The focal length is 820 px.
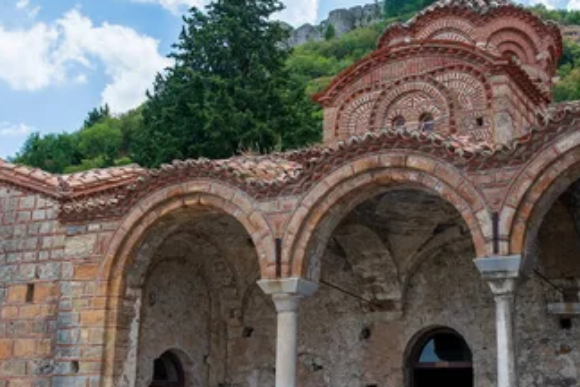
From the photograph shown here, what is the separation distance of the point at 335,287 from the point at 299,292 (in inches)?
82.6

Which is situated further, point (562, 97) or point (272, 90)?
point (562, 97)

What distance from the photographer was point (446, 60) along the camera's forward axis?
1455 centimetres

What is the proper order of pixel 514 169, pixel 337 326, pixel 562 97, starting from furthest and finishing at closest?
1. pixel 562 97
2. pixel 337 326
3. pixel 514 169

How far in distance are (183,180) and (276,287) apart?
191 centimetres

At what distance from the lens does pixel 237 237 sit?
41.2 ft

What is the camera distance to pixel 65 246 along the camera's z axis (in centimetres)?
1100

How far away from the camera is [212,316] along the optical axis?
42.1 ft

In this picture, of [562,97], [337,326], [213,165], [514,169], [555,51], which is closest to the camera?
[514,169]

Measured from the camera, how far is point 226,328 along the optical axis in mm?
12950

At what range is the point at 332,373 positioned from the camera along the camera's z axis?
39.6ft

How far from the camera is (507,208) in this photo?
27.8ft

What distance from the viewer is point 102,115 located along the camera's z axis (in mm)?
49552

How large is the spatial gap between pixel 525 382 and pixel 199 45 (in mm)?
16561

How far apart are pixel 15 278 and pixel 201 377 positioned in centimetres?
316

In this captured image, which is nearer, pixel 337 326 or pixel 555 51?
pixel 337 326

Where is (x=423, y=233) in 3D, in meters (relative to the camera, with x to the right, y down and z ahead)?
(1.90, 0.57, 11.53)

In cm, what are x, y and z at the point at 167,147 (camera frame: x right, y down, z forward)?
(-345, -128, 2323)

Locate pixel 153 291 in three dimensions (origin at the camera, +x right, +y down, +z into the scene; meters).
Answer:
(-1.93, 1.38, 11.57)

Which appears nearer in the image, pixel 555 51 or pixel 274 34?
pixel 555 51

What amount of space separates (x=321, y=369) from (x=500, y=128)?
5.11m

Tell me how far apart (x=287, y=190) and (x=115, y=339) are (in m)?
2.94

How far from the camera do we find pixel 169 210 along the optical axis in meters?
10.5
